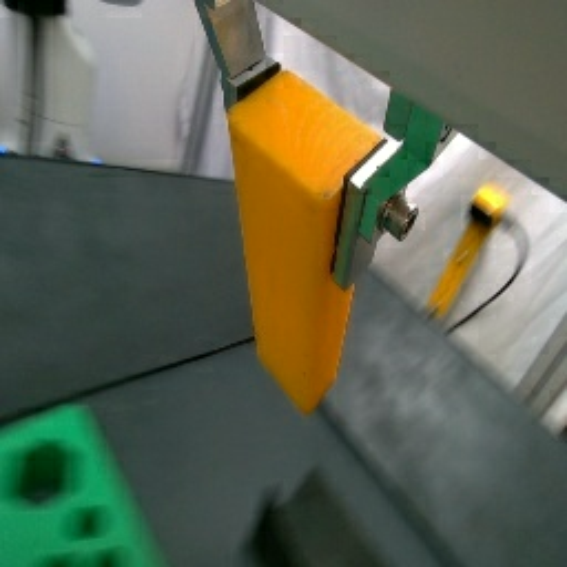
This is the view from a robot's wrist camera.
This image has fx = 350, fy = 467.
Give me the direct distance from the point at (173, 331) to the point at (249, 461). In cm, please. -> 17.3 cm.
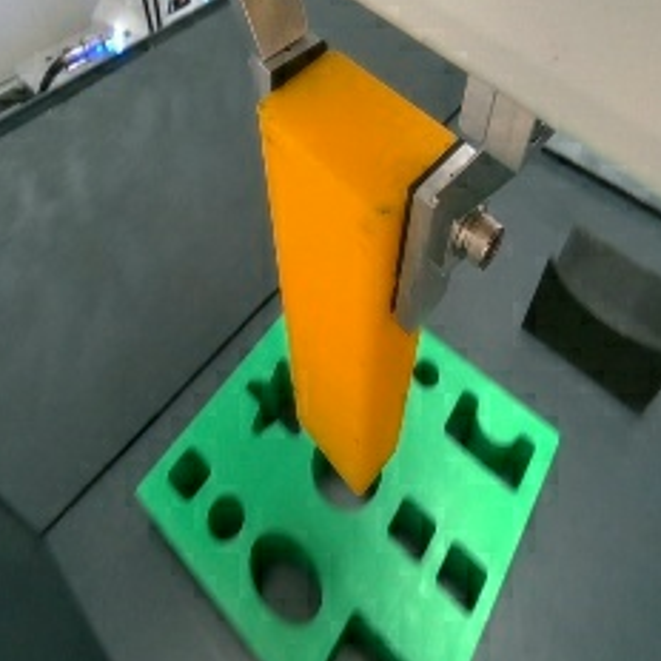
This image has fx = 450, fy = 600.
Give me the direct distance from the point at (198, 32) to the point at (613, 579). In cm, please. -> 50.4 cm.
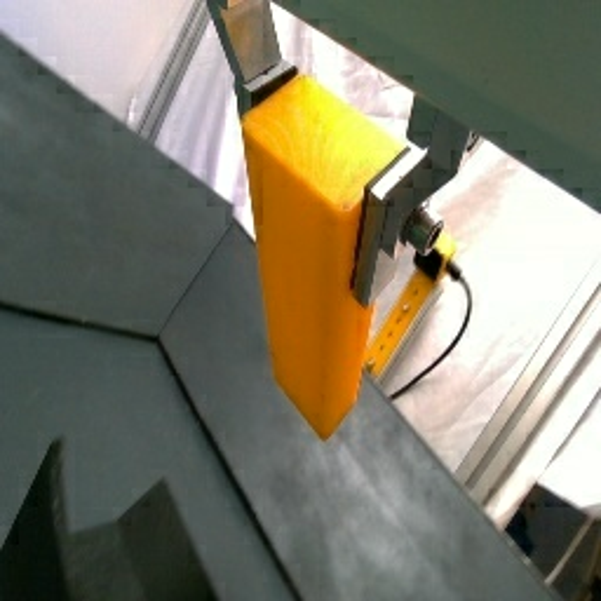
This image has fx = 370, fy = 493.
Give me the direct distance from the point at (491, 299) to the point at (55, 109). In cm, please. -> 58.7 cm.
